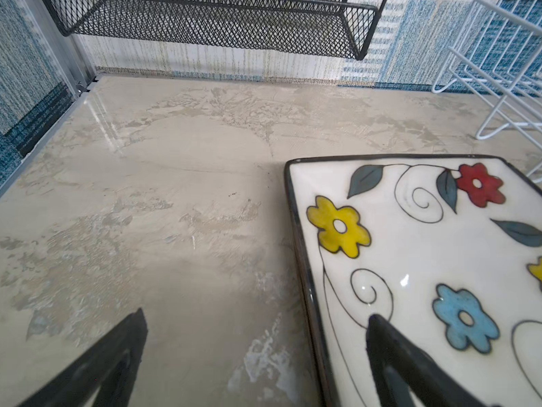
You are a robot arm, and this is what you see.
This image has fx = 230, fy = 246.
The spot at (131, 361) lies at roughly 8.0 cm from the camera.
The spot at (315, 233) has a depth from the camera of 16.2 cm.
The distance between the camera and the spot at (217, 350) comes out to 14.6 cm.
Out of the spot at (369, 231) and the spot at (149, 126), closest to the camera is the spot at (369, 231).
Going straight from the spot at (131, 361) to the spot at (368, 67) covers 47.4 cm.
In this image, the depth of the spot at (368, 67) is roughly 40.1 cm.
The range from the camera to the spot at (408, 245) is 17.1 cm.
